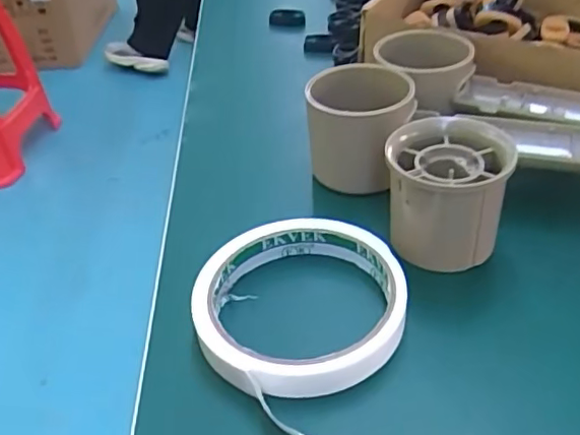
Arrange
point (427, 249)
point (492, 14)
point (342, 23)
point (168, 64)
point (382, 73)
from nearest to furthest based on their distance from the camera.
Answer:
point (427, 249) → point (382, 73) → point (492, 14) → point (342, 23) → point (168, 64)

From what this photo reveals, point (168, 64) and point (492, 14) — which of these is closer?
point (492, 14)

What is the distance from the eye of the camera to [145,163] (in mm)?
1618

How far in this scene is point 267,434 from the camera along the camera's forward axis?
231 mm

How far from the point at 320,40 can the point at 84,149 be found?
133.4cm

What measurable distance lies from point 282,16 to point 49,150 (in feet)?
4.461

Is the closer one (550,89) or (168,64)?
(550,89)

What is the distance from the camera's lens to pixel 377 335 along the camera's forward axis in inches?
9.53

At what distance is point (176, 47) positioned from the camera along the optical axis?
5.950ft

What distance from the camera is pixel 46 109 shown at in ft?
5.417

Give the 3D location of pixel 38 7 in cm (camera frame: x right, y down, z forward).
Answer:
(-73.2, -60.9, 177.6)

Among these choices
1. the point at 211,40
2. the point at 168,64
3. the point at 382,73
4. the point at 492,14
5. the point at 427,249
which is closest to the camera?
the point at 427,249

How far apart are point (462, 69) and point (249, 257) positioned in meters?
0.160

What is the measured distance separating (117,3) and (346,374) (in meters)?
1.990

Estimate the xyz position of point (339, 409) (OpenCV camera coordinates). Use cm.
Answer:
(2.0, 7.6, 24.4)

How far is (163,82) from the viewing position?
1.876 m

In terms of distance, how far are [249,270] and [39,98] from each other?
1.508 metres

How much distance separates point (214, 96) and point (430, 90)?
176 mm

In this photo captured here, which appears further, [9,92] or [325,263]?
[9,92]

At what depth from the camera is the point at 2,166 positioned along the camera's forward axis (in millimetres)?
1472

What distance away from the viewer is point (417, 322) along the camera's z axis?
273 mm

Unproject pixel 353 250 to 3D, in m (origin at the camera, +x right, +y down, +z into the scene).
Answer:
(0.031, 0.016, 0.292)

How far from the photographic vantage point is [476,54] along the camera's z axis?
358 mm
